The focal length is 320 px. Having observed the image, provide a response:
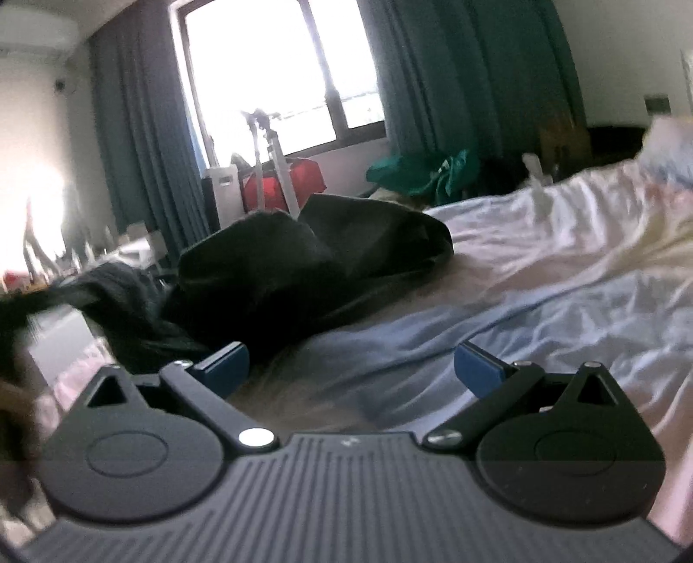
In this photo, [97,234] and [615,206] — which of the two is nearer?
[615,206]

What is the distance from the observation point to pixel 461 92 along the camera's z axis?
1632 mm

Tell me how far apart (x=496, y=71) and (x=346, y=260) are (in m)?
1.83

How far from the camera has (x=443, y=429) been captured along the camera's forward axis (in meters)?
0.06

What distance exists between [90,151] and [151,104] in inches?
24.33

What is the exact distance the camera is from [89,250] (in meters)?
1.51

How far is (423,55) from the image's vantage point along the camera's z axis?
5.182ft

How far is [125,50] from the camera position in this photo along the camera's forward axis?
1568 millimetres

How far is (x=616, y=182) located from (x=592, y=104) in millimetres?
1423

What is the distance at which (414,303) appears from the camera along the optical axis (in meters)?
0.43

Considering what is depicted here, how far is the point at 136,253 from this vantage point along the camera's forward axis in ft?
5.27

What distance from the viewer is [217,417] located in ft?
0.21

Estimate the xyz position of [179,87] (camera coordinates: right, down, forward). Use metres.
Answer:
(-1.187, -1.256, 1.713)

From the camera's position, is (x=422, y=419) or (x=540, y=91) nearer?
(x=422, y=419)

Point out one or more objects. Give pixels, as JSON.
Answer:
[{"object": "pillow", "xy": [667, 143]}]

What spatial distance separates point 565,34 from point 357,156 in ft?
5.54

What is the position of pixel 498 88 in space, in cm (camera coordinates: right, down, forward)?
(86.7, -110.0, 159.1)

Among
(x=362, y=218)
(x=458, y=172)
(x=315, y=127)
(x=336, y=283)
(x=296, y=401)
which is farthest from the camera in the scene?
(x=315, y=127)
